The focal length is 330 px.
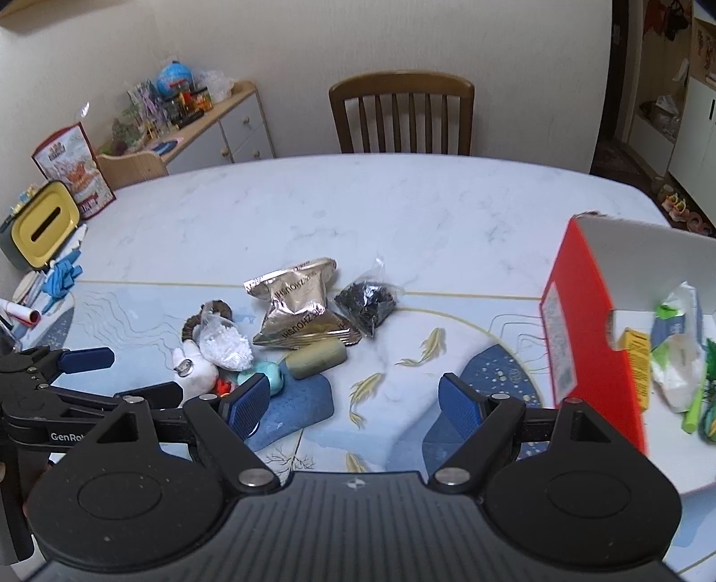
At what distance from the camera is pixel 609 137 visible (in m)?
1.972

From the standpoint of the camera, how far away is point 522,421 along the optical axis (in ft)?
0.263

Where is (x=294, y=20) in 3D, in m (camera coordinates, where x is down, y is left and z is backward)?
(-0.847, 0.186, -0.740)

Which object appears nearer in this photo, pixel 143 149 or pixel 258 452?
pixel 258 452

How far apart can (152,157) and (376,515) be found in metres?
0.791

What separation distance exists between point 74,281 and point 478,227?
0.631 metres

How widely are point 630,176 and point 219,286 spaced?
2529 mm

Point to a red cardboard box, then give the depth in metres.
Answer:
[577,323], 0.193 metres

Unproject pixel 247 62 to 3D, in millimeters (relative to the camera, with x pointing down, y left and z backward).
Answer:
(-787, 360, -859)

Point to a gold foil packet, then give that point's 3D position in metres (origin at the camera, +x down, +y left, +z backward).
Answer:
(302,307), at (0.006, 0.044, -0.274)

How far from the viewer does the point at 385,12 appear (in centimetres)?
69.2

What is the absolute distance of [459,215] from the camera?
380 millimetres

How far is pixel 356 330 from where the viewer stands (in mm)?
287

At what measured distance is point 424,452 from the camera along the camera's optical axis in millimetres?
221

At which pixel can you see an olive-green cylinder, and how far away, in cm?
(316, 358), 26.2 cm

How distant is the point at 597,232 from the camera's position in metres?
0.211

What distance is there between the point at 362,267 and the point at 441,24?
86.0 cm

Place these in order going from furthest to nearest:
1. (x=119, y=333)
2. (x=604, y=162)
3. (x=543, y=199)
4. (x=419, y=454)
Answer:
(x=604, y=162)
(x=543, y=199)
(x=119, y=333)
(x=419, y=454)

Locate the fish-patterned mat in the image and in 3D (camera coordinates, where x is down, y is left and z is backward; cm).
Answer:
[394, 358], at (4.9, -3.2, -27.4)

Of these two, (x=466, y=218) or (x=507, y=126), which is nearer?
(x=466, y=218)

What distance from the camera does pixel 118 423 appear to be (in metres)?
0.068
